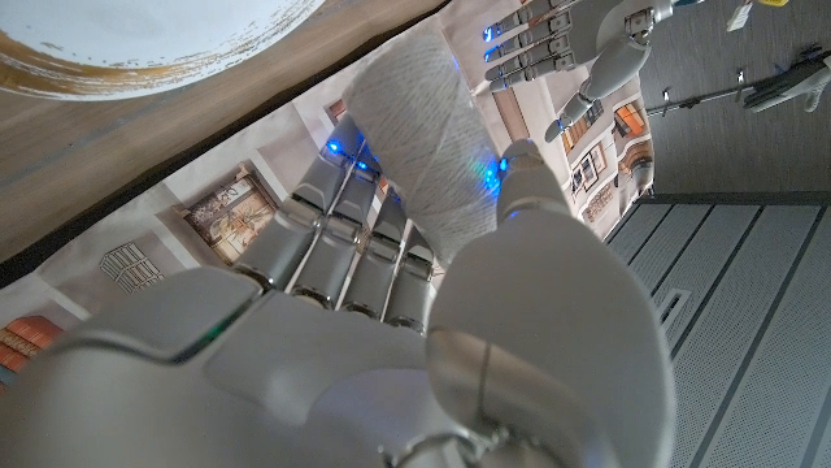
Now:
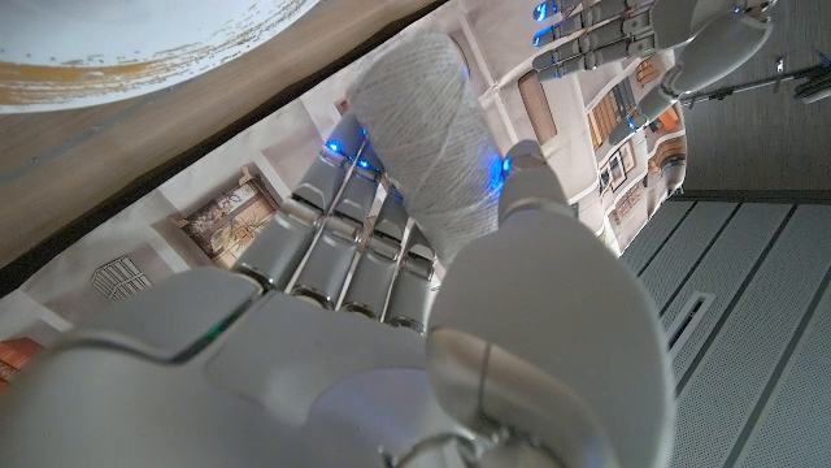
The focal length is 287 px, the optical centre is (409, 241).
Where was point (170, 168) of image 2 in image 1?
[174, 163]
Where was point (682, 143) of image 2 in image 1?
[648, 147]
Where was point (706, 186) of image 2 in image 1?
[682, 189]
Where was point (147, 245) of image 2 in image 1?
[151, 232]
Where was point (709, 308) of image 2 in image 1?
[685, 304]
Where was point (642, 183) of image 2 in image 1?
[613, 184]
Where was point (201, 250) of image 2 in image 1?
[201, 238]
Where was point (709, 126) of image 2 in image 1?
[681, 133]
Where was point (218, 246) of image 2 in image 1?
[217, 234]
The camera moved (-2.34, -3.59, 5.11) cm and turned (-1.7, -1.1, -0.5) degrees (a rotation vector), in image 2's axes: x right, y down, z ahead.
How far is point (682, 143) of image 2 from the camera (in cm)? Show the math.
Same point in image 1: (648, 147)
Lens distortion: small
Without the rotation = (648, 147) rotated by (1.7, 1.1, 0.5) degrees = (661, 138)
Disparity in x = 661 − 682 = -21 px
Pixels from centre = 661 − 409 = 252 px
Depth = (focal length × move right − pixels from centre × move ahead) / disparity = (287 × (-2.34) − 252 × 5.11) / (-21) = (-671.58 − 1287.72) / (-21) = -1959.3 / (-21) = 93.3 cm
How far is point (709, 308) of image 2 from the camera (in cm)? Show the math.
Same point in image 1: (685, 304)
Lens distortion: small
Without the rotation = (685, 304) rotated by (1.7, 1.1, 0.5) degrees = (693, 299)
Disparity in x = 693 − 709 = -16 px
Pixels from centre = 693 − 409 = 284 px
Depth = (focal length × move right − pixels from centre × move ahead) / disparity = (287 × (-2.34) − 284 × 5.11) / (-16) = (-671.58 − 1451.24) / (-16) = -2122.82 / (-16) = 132.7 cm
